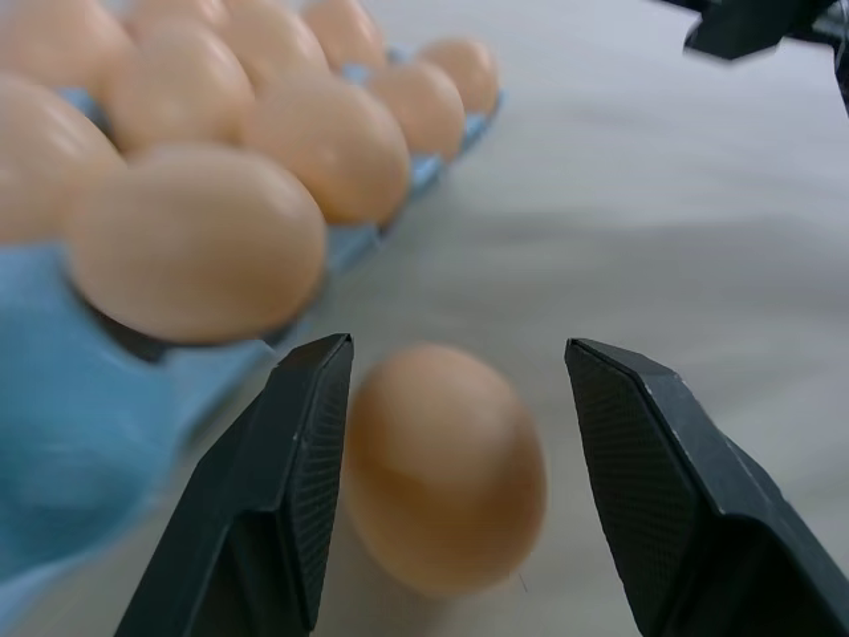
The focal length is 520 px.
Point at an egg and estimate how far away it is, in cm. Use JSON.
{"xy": [445, 465], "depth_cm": 8.7}
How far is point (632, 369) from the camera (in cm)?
8.1
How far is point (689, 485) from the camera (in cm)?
6.1
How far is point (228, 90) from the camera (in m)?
0.153
